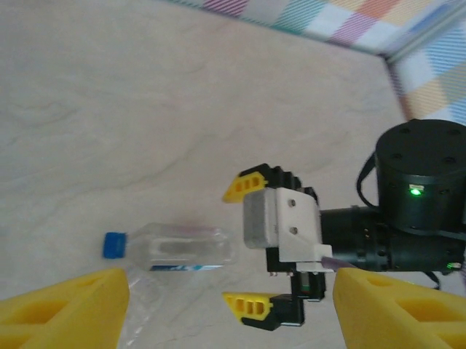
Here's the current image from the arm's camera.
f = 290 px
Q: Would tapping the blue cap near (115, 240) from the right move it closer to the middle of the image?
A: no
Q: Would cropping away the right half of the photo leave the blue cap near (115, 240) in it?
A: yes
